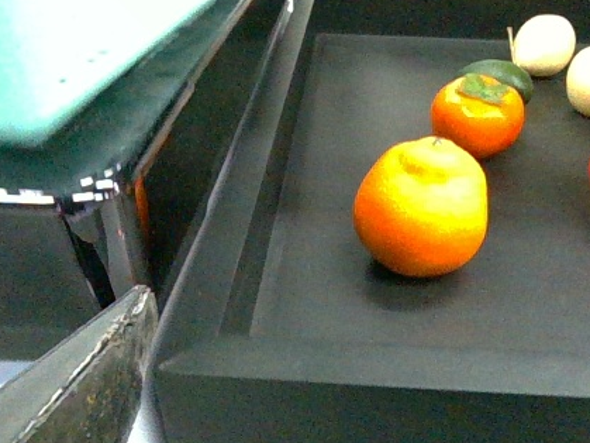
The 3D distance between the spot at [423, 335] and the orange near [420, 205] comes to 78 mm.
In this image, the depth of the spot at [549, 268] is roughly 386 mm.
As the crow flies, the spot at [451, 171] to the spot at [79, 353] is 301 mm.
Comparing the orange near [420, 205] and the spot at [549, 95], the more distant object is the spot at [549, 95].
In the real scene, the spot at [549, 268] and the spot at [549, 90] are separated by 384 mm, point to point.
